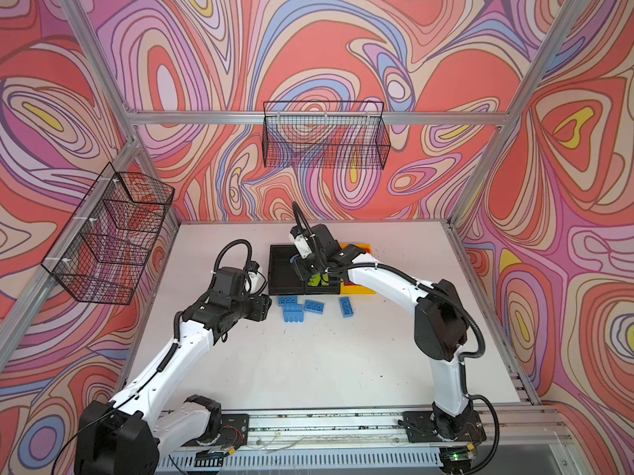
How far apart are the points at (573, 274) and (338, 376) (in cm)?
65.2
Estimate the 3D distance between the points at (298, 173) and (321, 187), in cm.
11.2
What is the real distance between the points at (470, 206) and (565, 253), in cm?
49.0
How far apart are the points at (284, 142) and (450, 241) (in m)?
0.780
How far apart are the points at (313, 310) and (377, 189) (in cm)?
55.9
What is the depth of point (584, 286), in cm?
68.8
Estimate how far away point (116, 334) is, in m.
0.873
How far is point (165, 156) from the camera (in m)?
1.034
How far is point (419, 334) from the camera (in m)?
0.546
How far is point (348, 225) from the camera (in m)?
1.281
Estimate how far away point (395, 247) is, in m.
1.163
